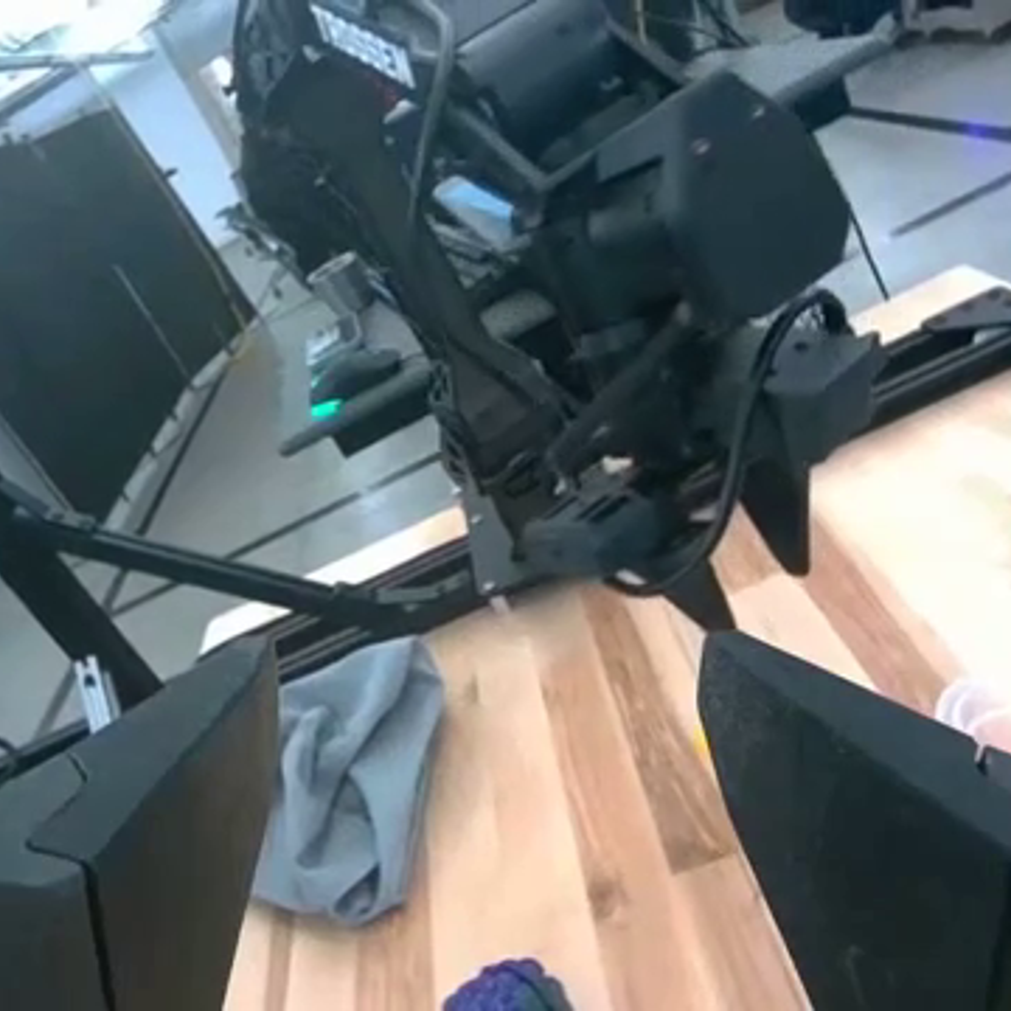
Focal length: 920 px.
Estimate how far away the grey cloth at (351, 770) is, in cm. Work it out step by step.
True size: about 16.9 cm
Edge pixels: (332, 915), (368, 651)
Apparent size = sqrt((368 - 332)^2 + (915 - 651)^2) = 266 px
Distance from the camera = focal length * true size / apparent size = 920 * 16.9 / 266 = 58.5 cm
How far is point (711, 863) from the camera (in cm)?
43.9
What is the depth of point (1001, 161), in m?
2.98
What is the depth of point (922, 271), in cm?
264.8
